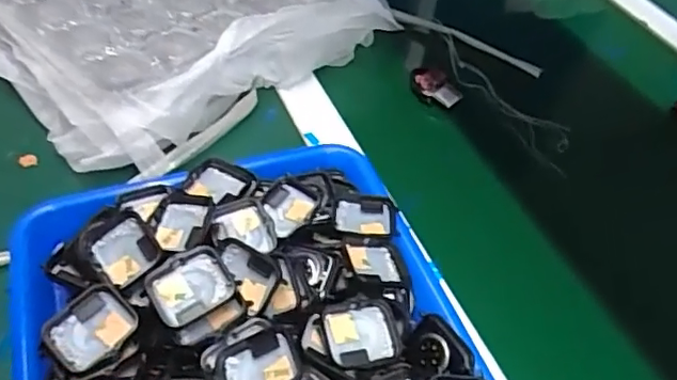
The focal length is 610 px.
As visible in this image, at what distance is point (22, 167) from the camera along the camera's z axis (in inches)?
18.35

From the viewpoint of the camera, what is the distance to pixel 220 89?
19.68 inches

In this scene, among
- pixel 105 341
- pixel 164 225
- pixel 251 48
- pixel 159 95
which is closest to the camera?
pixel 105 341

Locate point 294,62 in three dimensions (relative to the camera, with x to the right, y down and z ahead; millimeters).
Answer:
(-41, -117, 556)

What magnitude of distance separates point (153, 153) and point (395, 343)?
0.23 m

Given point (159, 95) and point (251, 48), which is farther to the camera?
point (251, 48)

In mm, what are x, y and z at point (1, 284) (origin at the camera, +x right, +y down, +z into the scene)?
(-220, 62, 395)

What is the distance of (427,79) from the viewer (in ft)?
1.85

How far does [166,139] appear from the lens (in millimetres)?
453

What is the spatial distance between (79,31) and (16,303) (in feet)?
0.74

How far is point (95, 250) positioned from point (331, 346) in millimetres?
150

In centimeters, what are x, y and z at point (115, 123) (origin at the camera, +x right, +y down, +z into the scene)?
(-16.0, -4.8, 43.6)

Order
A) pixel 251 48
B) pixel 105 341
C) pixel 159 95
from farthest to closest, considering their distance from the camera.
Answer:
pixel 251 48 > pixel 159 95 > pixel 105 341

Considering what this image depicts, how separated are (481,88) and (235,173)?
0.861ft

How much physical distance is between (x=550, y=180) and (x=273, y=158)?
0.31m

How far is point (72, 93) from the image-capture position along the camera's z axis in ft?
1.49

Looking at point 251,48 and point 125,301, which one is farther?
point 251,48

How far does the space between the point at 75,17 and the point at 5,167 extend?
0.14m

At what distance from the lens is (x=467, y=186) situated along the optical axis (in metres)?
0.57

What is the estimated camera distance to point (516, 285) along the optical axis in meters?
0.53

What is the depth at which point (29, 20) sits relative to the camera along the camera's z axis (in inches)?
19.90

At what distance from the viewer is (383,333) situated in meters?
0.35

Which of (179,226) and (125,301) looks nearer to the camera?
(125,301)
